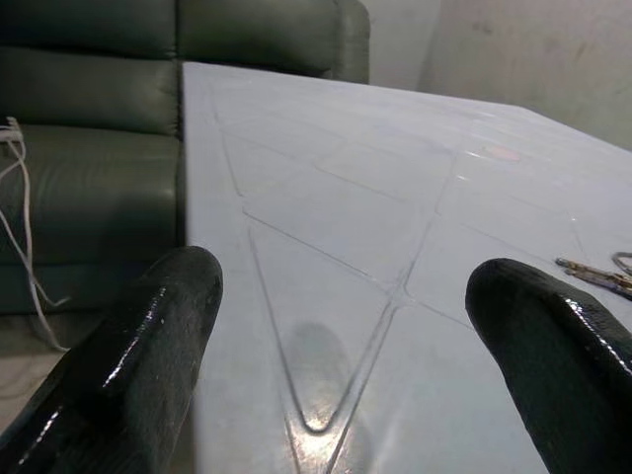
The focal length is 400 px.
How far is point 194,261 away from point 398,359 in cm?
10.3

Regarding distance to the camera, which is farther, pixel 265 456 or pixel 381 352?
pixel 381 352

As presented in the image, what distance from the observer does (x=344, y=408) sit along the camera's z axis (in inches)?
5.42

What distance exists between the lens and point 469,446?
13.2 cm

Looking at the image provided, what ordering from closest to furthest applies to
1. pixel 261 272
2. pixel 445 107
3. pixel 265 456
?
1. pixel 265 456
2. pixel 261 272
3. pixel 445 107

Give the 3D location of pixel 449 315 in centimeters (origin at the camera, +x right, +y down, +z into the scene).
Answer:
(6.3, 4.0, 19.5)

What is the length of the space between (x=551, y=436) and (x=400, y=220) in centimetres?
21.4

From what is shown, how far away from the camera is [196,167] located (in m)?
0.304

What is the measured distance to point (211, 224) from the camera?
232 millimetres

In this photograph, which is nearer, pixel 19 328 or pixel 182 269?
pixel 182 269

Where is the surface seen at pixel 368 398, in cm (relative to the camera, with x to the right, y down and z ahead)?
(1.8, 5.9, 14.3)

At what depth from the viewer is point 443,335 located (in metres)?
0.181

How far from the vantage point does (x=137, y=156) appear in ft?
3.299

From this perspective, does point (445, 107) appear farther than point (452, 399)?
Yes

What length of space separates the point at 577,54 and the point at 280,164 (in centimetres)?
120.3

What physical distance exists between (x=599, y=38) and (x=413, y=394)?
1326 millimetres

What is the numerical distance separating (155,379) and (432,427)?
0.350 feet

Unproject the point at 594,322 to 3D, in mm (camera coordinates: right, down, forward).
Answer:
(47, 15, 68)

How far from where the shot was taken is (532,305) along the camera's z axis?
0.256 feet

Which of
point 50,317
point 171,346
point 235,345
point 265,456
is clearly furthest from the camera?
point 50,317

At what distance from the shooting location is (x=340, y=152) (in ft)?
1.309

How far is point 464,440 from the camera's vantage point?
0.441ft

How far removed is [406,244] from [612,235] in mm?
202
